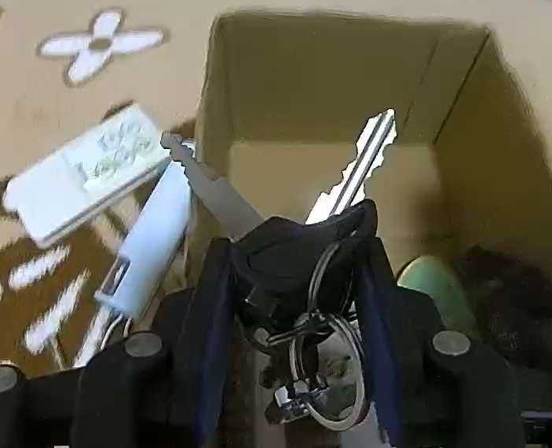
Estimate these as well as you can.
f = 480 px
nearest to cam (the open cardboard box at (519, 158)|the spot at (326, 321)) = the spot at (326, 321)
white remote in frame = 1
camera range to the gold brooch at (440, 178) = not in this picture
